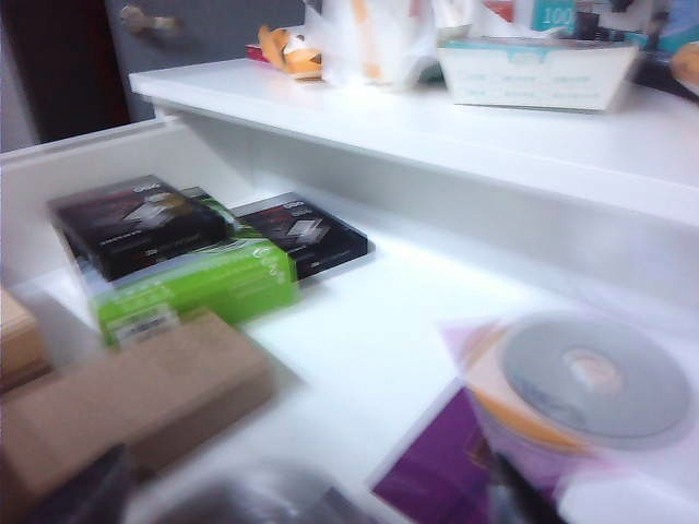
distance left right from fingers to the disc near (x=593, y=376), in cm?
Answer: 16.2 centimeters right or so.
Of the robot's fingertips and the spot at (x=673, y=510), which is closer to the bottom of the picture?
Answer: The spot at (x=673, y=510) is closer to the bottom edge than the robot's fingertips.
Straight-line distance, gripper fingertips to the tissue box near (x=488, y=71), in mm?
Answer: 321 millimeters.
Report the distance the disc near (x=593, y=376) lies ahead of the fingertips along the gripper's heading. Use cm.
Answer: Looks like 18.2 centimeters.
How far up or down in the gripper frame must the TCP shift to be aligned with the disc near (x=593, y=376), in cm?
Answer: You'd move 15.5 centimeters down.
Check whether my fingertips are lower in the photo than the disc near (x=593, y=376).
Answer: Yes.
